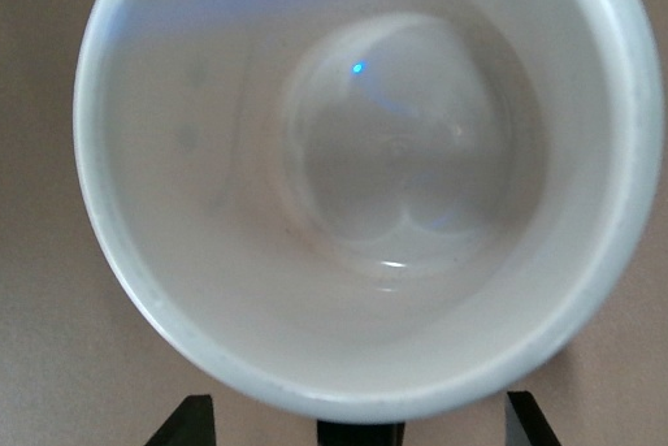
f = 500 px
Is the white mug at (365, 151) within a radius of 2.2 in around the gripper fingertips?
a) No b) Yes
a
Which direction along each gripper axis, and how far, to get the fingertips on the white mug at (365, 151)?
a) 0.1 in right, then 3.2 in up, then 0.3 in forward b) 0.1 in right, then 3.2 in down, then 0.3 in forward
a
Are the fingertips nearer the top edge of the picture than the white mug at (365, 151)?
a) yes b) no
b
